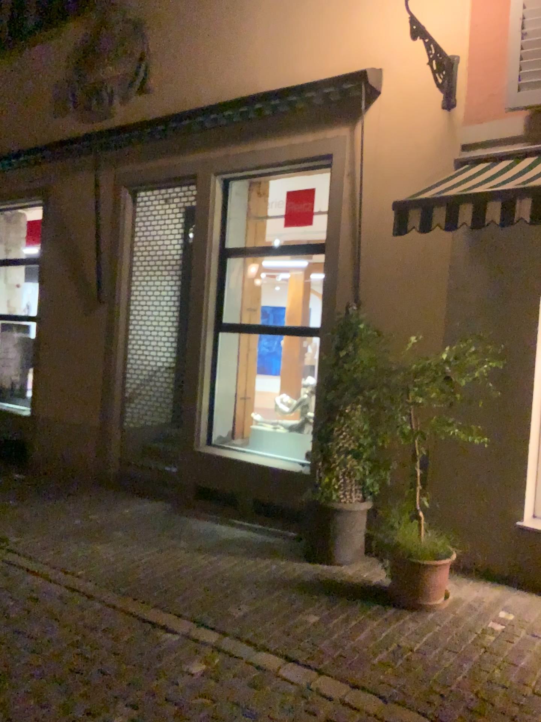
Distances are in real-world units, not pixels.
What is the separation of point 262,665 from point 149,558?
1.77 metres

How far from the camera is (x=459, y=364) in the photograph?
393 cm

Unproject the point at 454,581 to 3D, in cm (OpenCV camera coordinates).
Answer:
(144, 178, 476)

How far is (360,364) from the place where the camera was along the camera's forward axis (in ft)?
14.5

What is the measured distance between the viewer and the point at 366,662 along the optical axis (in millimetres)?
3436

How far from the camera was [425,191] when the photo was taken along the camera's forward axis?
13.3 feet

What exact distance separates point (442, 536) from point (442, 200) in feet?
7.61

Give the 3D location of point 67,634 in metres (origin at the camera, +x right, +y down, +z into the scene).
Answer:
(-1.21, 1.69, 3.64)

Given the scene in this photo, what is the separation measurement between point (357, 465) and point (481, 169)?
224cm

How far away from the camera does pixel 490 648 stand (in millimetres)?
3594

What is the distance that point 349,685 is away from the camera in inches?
127

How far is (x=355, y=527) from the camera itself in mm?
4238

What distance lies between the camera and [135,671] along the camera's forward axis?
3271 mm

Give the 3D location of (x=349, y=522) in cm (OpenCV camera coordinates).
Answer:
(56, 118, 424)

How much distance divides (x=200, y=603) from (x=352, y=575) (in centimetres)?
109

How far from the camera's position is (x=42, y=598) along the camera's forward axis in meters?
4.16
